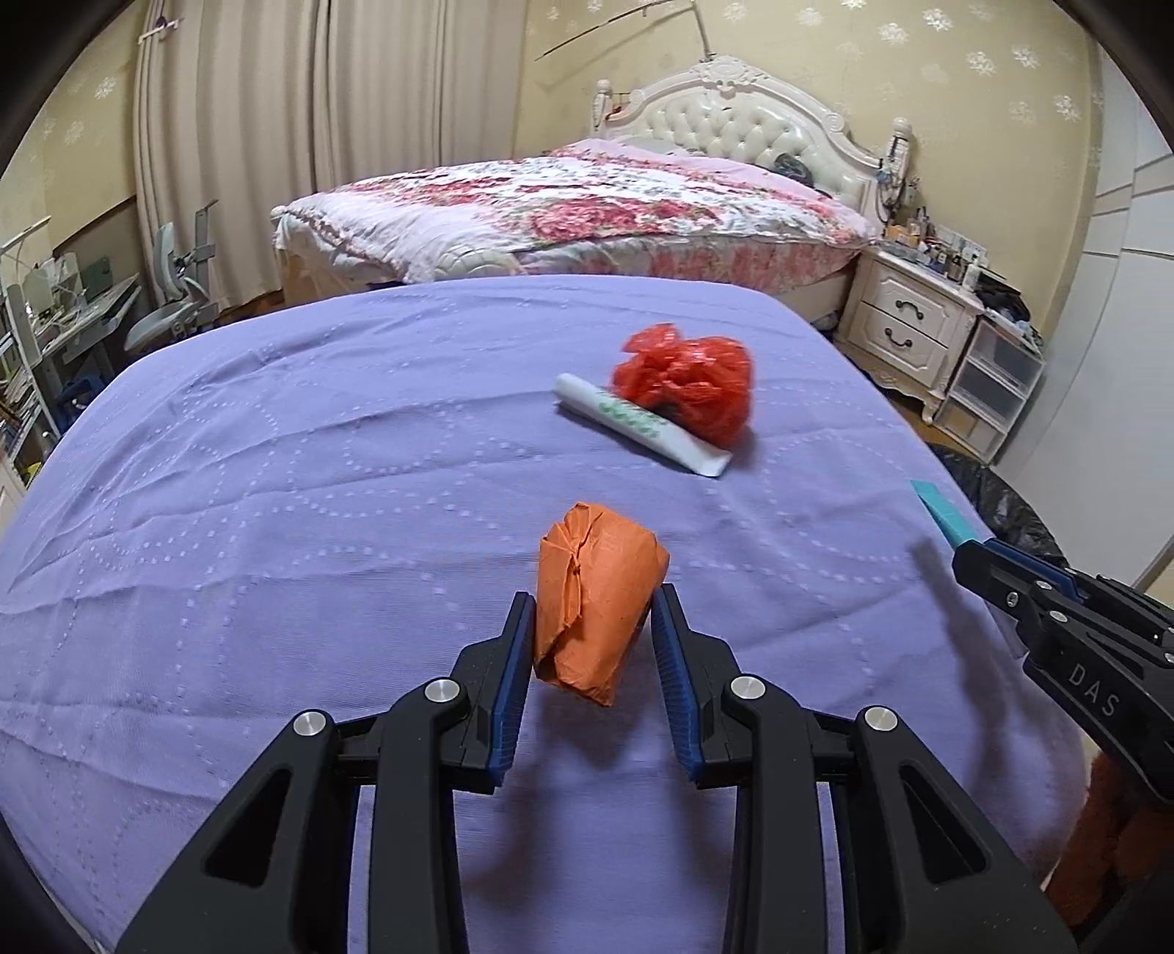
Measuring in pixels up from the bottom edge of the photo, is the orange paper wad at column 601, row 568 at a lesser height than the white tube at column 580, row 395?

Yes

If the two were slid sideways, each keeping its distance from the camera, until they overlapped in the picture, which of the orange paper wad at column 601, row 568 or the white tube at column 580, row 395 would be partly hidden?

The white tube

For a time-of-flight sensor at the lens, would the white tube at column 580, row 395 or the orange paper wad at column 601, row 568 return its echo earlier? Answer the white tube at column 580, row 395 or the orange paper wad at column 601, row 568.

The orange paper wad

